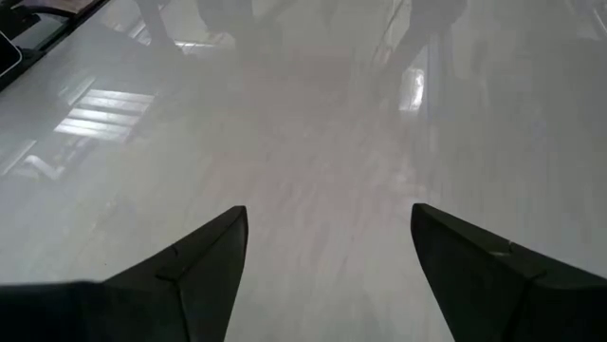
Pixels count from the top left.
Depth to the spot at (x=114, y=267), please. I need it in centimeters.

The camera is 16.4 cm from the spot at (x=114, y=267).

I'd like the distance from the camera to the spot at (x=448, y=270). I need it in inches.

3.4 in from the camera.

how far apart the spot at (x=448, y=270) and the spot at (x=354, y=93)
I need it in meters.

roughly 0.173 m

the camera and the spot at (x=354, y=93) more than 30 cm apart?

no

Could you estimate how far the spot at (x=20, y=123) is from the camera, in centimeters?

It's roughly 22.7 cm from the lens.

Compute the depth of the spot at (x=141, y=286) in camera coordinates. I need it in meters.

About 0.056 m from the camera.

